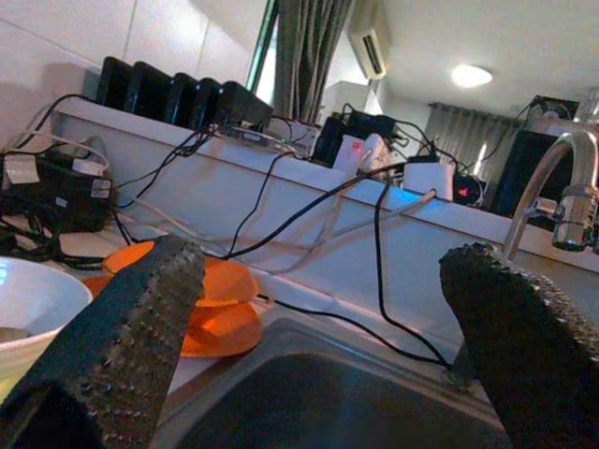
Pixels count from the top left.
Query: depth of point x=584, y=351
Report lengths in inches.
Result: Looks like 2.5 in.
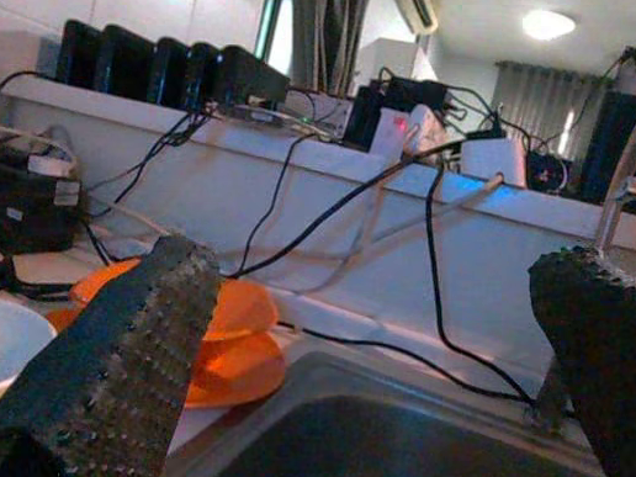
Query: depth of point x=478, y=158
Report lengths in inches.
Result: Looks like 20.5 in.
